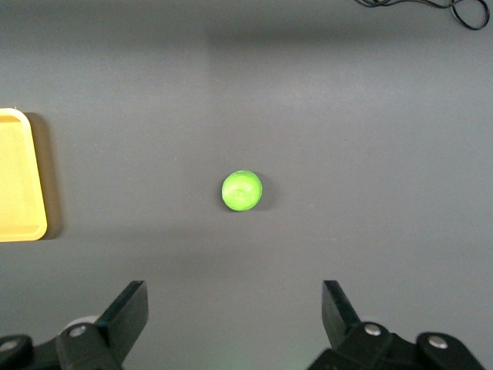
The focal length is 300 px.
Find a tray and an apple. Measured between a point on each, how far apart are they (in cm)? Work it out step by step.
Tray: at (23, 186), depth ≈ 61.9 cm
Apple: at (243, 190), depth ≈ 53.9 cm
Offset across the image ≈ 46.2 cm
Depth offset = 61.9 - 53.9 = 8.0 cm
Straight-line distance = √(offset across the image² + depth offset²) = √(46.2² + 8.0²) = 46.9 cm
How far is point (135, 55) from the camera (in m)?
0.572
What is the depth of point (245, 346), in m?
0.670
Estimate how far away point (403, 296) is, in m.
0.641
